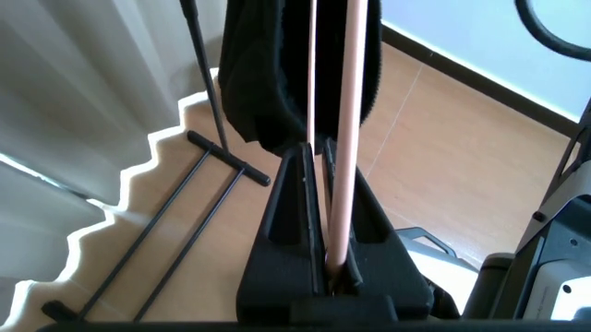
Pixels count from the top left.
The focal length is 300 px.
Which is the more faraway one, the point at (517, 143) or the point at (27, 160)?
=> the point at (517, 143)
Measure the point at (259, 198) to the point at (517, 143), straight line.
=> roughly 4.0 ft
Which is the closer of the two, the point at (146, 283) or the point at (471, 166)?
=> the point at (146, 283)
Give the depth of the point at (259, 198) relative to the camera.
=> roughly 4.0 ft
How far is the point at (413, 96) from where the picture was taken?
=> roughly 4.8 ft
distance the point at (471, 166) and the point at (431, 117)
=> roughly 0.9 ft
